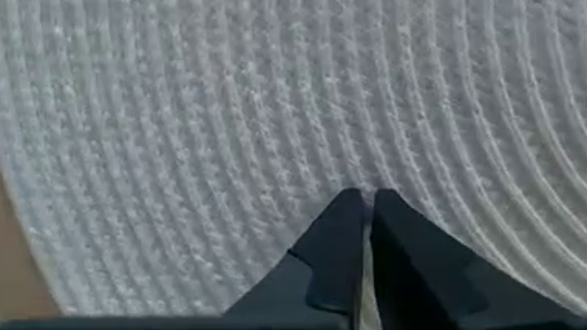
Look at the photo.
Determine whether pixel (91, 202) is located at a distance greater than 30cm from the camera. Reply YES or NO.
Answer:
NO
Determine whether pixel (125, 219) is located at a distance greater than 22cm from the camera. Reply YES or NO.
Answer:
NO
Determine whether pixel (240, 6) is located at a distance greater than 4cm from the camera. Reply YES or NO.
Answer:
YES
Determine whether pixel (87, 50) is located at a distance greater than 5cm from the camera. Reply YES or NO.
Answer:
YES
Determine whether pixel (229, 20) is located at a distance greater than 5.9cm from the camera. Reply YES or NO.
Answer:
YES
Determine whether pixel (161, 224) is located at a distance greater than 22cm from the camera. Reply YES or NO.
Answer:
NO
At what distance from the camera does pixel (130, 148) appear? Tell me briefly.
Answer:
About 11.5cm from the camera.
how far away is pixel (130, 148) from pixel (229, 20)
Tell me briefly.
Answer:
About 3.7cm, straight-line.
